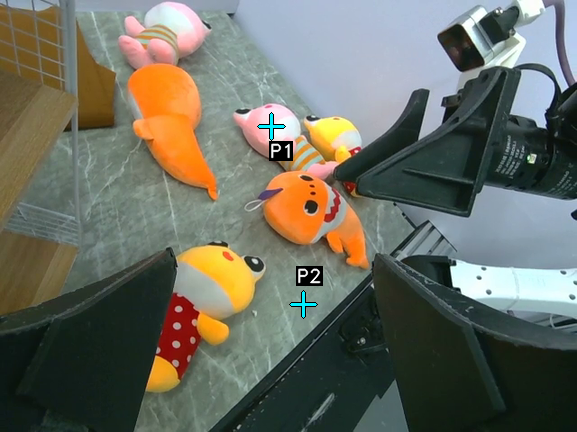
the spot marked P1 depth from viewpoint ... 598 mm
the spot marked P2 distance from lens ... 540 mm
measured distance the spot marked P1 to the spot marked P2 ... 298 mm
